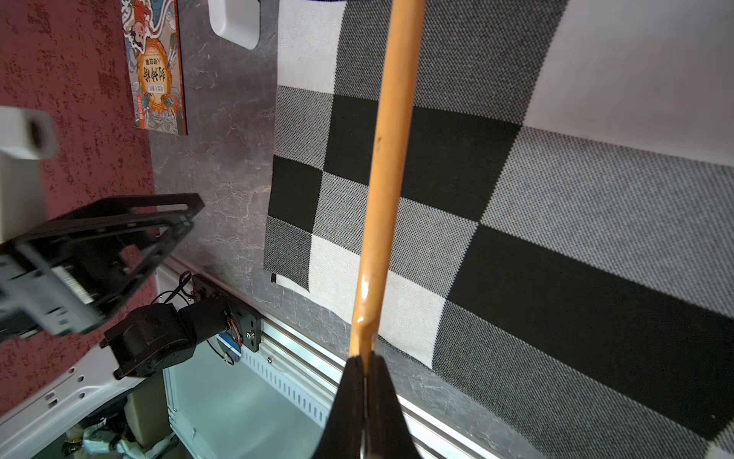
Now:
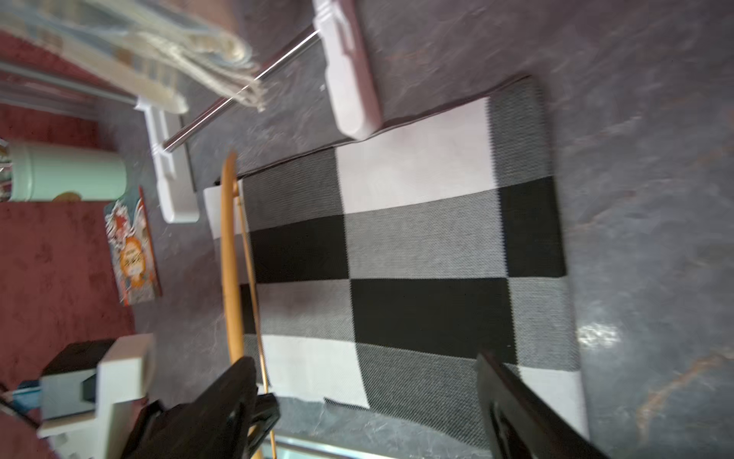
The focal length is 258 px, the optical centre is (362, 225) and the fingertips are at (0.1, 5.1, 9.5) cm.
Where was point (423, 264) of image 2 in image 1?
[633, 256]
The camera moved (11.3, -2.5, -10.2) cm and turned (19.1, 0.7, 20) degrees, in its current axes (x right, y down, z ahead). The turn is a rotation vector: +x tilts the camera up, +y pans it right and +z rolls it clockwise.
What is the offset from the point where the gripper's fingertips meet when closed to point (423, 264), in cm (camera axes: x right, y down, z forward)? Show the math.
Match in image 1: (633, 256)
Lens distortion: small
Without the rotation = (633, 256) rotated by (-19.1, -0.7, -20) degrees = (645, 246)
Disparity in x = 645 - 423 = 222 px
Pixels from centre = 645 - 362 = 283 px
Depth = (focal length · move right - pixels from centre · move ahead) / disparity = (258 · 11.3 - 283 · (-10.2)) / 222 = (2915.4 - (-2886.6)) / 222 = 5802 / 222 = 26.1 cm
Right of the camera ≈ 6.2 cm
Down from the camera ≈ 3.7 cm
From the fingertips = (right, down, depth) - fingertips = (6.2, 3.7, 26.1) - (0.1, 5.1, 9.5) = (6.1, -1.4, 16.6) cm
Between the fingers? no
